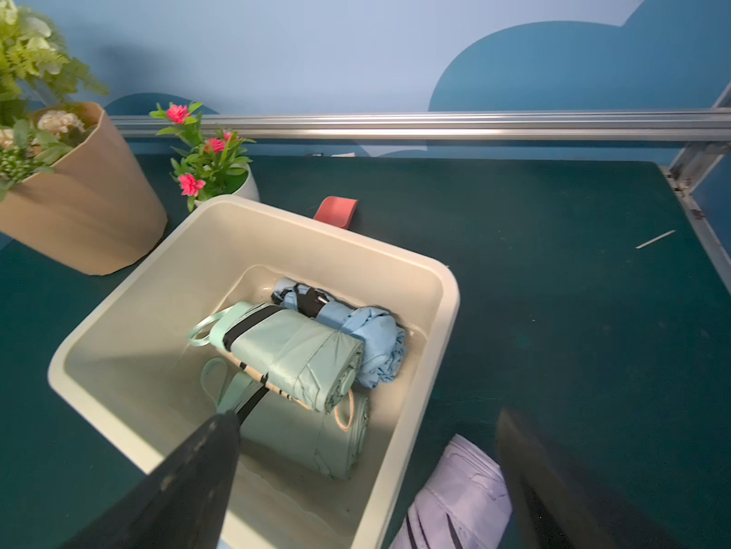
depth of the surface at (527, 117)
A rough figure will do.
Answer:
Estimated at 0.47 metres.
distance from camera to the surface at (357, 395)? A rough figure will do.
Answer:
The surface at (357, 395) sits about 0.33 metres away.
In this picture, how far from the camera is the surface at (7, 509)? A rough figure will do.
Answer:
Its depth is about 0.33 metres.
